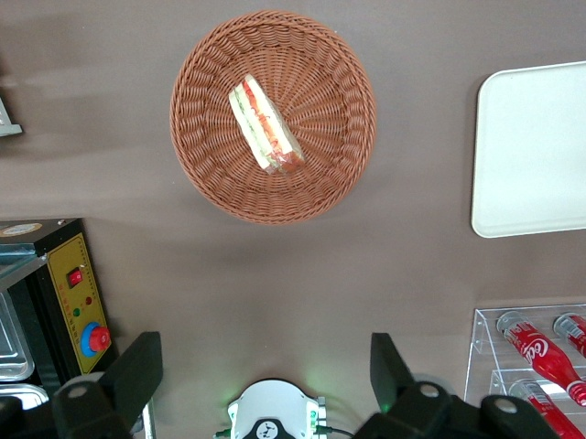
<question>please estimate depth for the point at (200, 165)</question>
<answer>I'd say 544 millimetres.</answer>
<question>How much distance lies between the point at (522, 140) and the point at (200, 165), point to point?</question>
<answer>approx 504 millimetres</answer>
<question>What's the camera's distance to the point at (417, 293)?</question>
<answer>Depth: 652 millimetres.</answer>
<question>How far from the camera would you say the point at (522, 140) is?</question>
<answer>Roughly 555 millimetres.</answer>
<question>the depth at the point at (222, 98)?</question>
<answer>It's roughly 532 millimetres from the lens.</answer>
<question>I want to know how far the point at (533, 123) is from the camera.</question>
<answer>546 millimetres or so.</answer>
<question>Distance of the point at (361, 255) from the lens?</question>
<answer>Somewhere near 628 millimetres.</answer>
